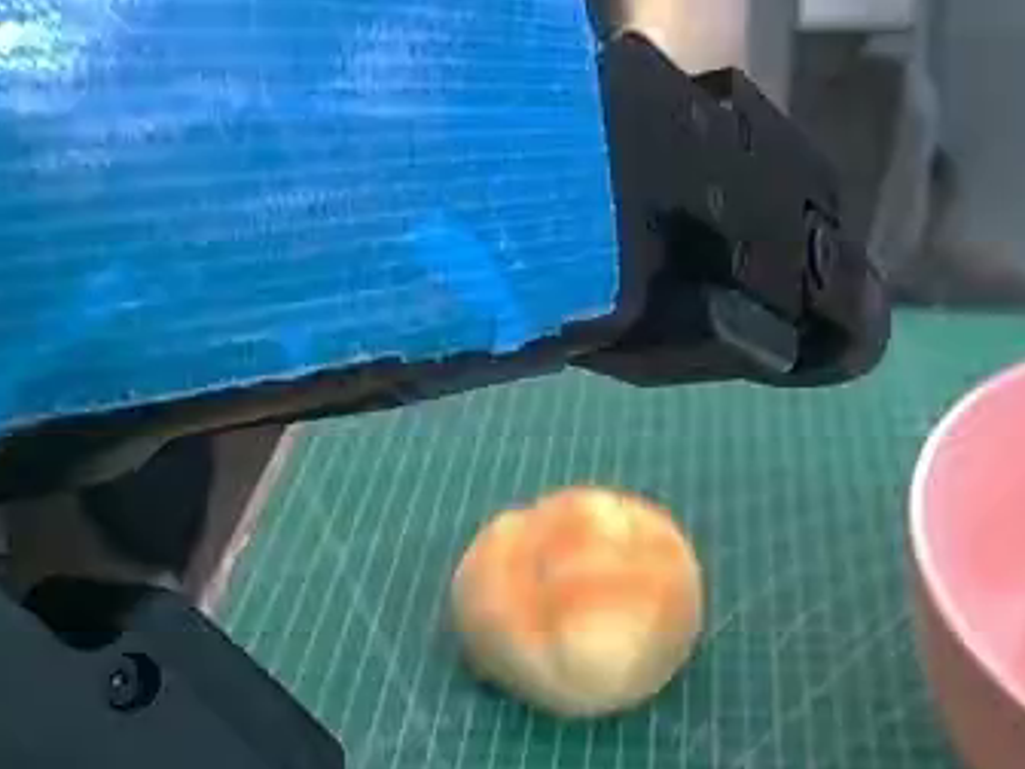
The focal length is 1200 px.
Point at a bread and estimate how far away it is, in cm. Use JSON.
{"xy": [578, 587], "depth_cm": 35.9}
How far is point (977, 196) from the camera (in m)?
1.147
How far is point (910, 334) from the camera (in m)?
0.558
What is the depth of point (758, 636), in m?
0.405
